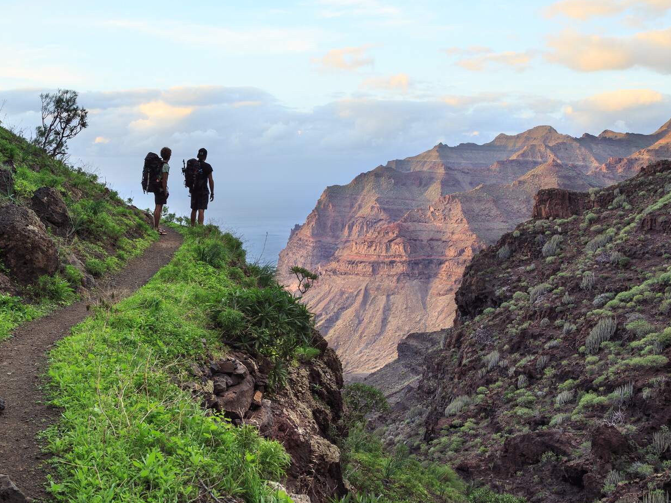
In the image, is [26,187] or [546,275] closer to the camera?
[26,187]

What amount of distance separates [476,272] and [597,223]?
20.5ft

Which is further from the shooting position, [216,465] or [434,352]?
[434,352]

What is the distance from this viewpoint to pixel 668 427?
13.1 m

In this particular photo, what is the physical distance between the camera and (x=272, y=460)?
435 centimetres

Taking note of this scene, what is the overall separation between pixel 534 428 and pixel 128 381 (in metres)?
14.7

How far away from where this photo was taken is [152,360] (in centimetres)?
542

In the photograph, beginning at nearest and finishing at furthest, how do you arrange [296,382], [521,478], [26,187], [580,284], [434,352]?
[296,382] < [26,187] < [521,478] < [580,284] < [434,352]

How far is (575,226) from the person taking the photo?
1116 inches

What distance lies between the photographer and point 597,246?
25078 millimetres

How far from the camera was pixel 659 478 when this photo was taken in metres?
11.2

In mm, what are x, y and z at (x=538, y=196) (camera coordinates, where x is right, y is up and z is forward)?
(11137, 2997, 32341)

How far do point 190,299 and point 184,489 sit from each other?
4149 mm

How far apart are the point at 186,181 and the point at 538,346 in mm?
14214

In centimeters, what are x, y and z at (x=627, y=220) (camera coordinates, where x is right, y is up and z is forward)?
(1258, 133, 2542)

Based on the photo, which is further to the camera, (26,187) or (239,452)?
(26,187)

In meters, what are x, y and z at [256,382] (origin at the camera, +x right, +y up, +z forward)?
(-0.85, -1.40, 6.17)

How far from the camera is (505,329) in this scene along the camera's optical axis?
24.5 m

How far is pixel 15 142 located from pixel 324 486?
1449 centimetres

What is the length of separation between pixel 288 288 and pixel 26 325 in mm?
4100

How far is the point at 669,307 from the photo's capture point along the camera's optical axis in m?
17.9

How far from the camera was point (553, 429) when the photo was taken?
15.7m

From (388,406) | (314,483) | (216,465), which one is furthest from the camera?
(388,406)
